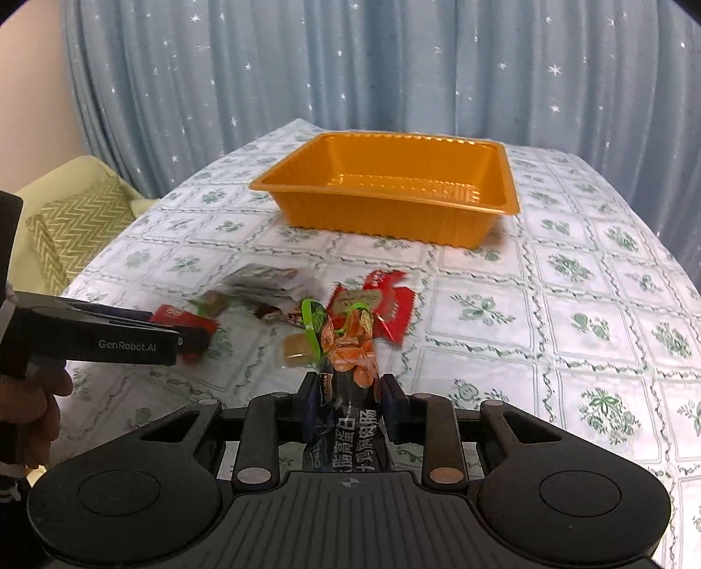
<question>distance from camera to the surface at column 623, row 303?</question>
<answer>234 mm</answer>
<question>Okay, the surface at column 160, row 159 versus the surface at column 490, row 423: which one's closer to the camera?</question>
<answer>the surface at column 490, row 423</answer>
<question>What is the depth value of the surface at column 366, row 227?</question>
<answer>338 mm</answer>
